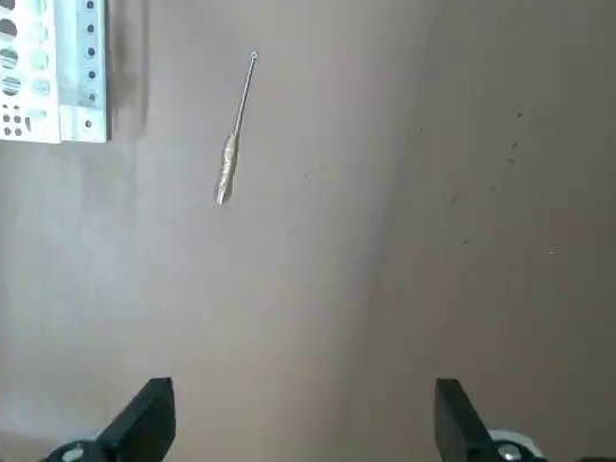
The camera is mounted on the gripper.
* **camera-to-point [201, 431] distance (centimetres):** 66.1
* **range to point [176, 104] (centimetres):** 57.5
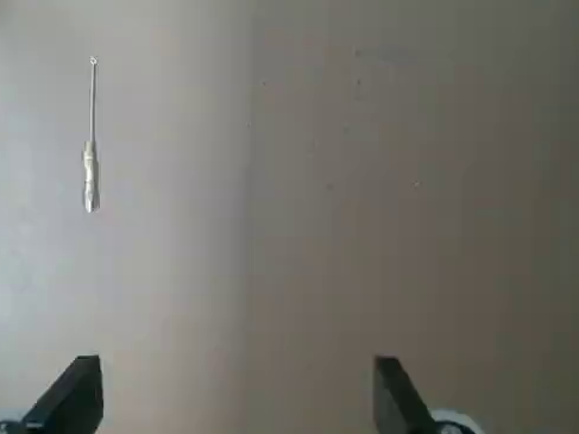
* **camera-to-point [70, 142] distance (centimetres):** 57.3
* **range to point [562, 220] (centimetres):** 62.0
